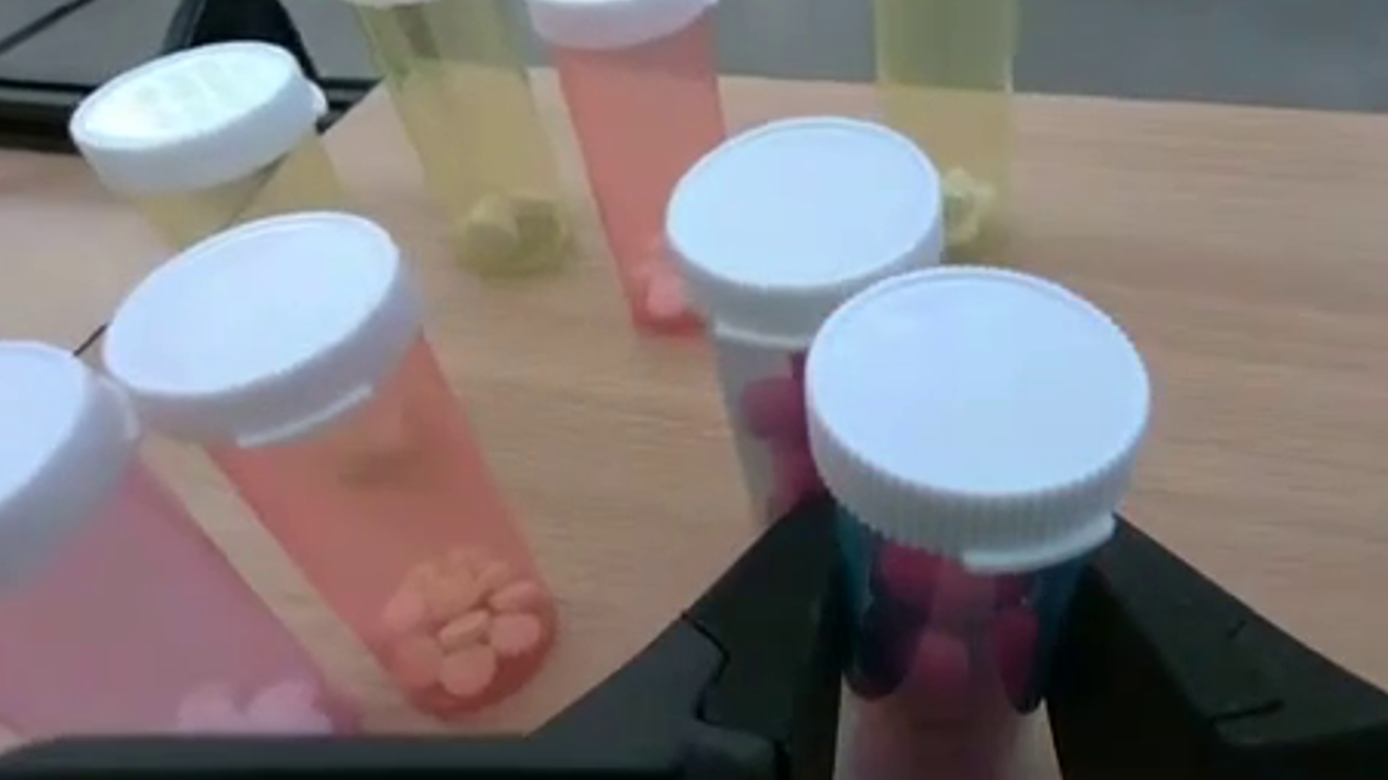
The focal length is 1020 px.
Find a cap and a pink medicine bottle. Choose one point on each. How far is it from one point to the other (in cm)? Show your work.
Cap: at (978, 388), depth ≈ 8.5 cm
Pink medicine bottle: at (268, 351), depth ≈ 9.3 cm
Difference across the image ≈ 6.4 cm
Depth difference = 9.3 − 8.5 = 0.8 cm
Straight-line distance = √(difference across the image² + depth difference²) = √(6.4² + 0.8²) = 6.4 cm
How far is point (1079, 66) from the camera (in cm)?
189.8
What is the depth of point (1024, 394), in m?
0.084
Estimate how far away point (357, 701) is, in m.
0.136
